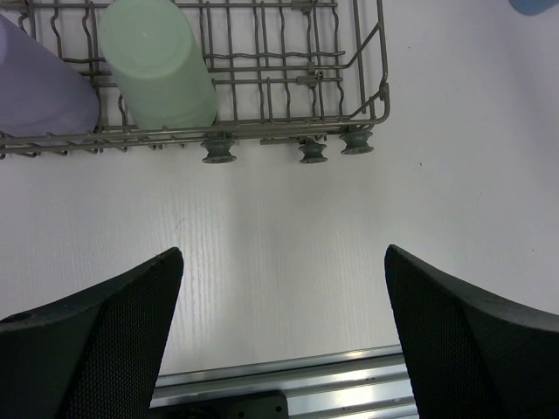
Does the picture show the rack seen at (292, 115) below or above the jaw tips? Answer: The rack seen at (292, 115) appears above the jaw tips in the picture.
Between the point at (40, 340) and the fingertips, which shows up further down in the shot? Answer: The point at (40, 340) is further down in the shot.
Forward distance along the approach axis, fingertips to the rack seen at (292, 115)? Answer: Approximately 9.5 in.
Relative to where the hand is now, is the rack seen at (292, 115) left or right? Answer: Right, that's it.
